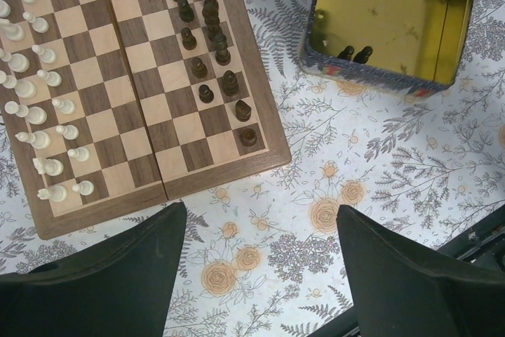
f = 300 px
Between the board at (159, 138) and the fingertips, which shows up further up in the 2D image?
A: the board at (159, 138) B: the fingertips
A: the board at (159, 138)
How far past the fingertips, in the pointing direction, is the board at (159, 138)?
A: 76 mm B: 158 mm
B: 158 mm
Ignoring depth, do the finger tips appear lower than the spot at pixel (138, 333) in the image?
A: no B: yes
A: no
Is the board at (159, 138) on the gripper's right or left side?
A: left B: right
A: left
